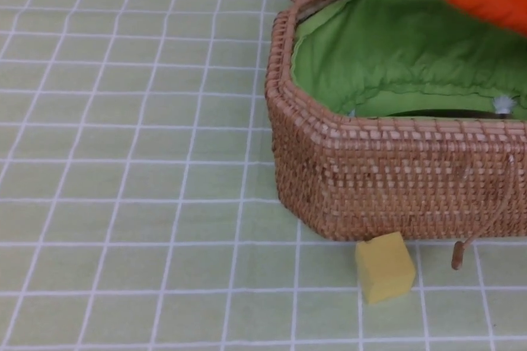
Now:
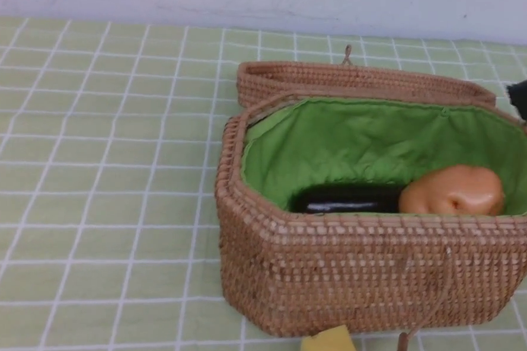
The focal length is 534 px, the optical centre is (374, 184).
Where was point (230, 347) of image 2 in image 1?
[287, 248]
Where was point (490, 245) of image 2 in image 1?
out of view
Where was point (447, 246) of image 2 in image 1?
[509, 154]
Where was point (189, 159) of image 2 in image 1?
[241, 59]
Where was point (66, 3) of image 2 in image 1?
out of view
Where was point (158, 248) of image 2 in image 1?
[213, 150]
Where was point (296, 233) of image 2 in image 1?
[349, 138]
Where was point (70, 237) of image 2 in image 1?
[128, 137]
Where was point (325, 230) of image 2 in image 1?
[378, 135]
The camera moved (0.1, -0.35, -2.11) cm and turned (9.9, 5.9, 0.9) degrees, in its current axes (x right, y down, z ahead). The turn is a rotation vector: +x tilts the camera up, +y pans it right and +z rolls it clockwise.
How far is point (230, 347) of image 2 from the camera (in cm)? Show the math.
In image 1: (287, 248)
Lens distortion: small
Corrected for the turn = (287, 248) rotated by (-9.9, -5.9, -0.9) degrees = (227, 349)
Disparity in x = 227 - 230 = -3 px, too small to triangulate
Estimated depth ~ 41.8 cm
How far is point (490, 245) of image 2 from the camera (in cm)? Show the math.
In image 1: out of view, so can't triangulate
Estimated depth ~ 37.7 cm
